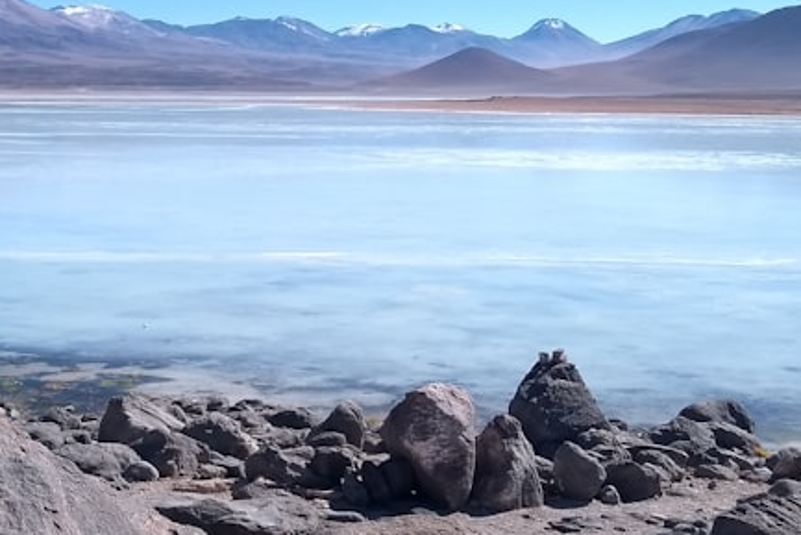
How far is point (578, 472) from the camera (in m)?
7.371
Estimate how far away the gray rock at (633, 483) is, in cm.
741.8
